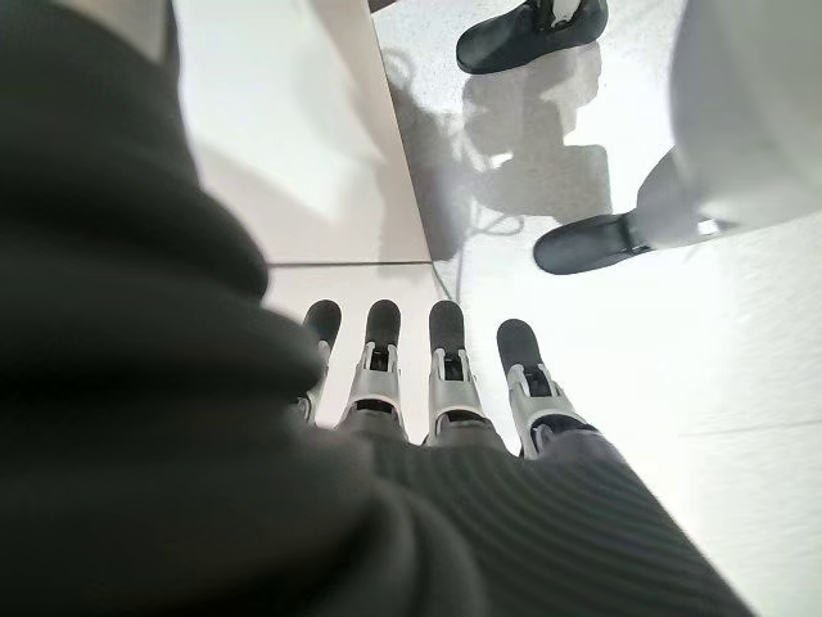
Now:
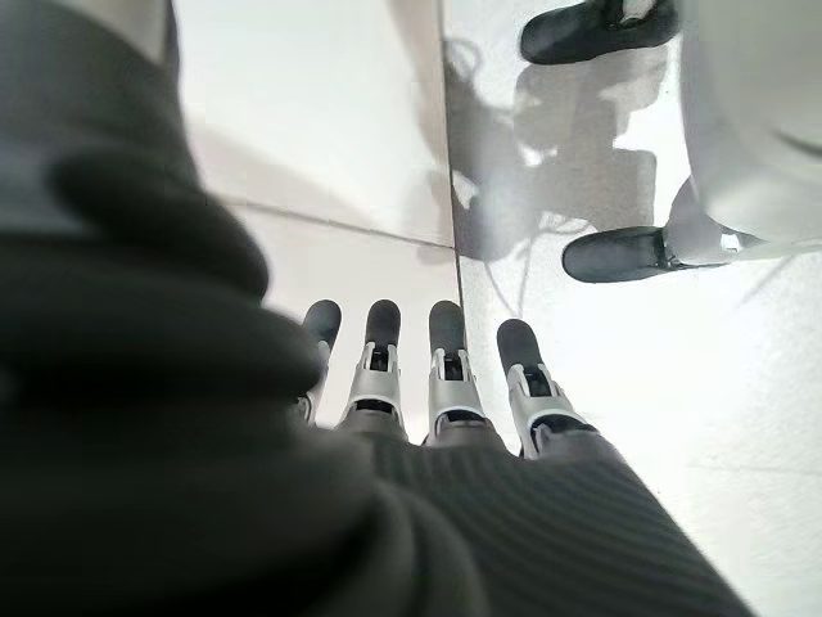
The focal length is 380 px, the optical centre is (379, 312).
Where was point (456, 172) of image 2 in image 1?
[419, 184]
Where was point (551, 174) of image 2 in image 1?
[509, 177]
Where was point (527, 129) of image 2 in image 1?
[479, 136]
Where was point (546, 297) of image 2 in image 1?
[522, 292]
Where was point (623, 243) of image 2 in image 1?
[590, 233]
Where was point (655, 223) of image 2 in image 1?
[614, 210]
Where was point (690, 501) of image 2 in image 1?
[688, 470]
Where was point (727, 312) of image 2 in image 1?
[693, 286]
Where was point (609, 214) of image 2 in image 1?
[569, 207]
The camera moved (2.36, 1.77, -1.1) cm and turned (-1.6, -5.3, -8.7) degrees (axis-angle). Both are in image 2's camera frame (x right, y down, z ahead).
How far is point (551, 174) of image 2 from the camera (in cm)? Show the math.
In image 1: (509, 177)
Lens distortion: small
Corrected for the turn = (509, 177) rotated by (1.6, 5.3, 8.7) degrees = (572, 184)
Shift in x = 572 − 551 = 21 px
Pixels from centre = 572 − 379 = 193 px
Depth = (focal length × move right − pixels from centre × move ahead) ÷ shift = (380 × 2.36 − 193 × (-1.1)) ÷ 21 = (896.8 − (-212.3)) ÷ 21 = 1109.1 ÷ 21 = 52.8 cm
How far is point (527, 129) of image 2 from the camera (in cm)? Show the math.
In image 1: (479, 136)
Lens distortion: small
Corrected for the turn = (479, 136) rotated by (1.6, 5.3, 8.7) degrees = (547, 138)
Shift in x = 547 − 527 = 20 px
Pixels from centre = 547 − 379 = 168 px
Depth = (focal length × move right − pixels from centre × move ahead) ÷ shift = (380 × 2.36 − 168 × (-1.1)) ÷ 20 = (896.8 − (-184.8)) ÷ 20 = 1081.6 ÷ 20 = 54.1 cm
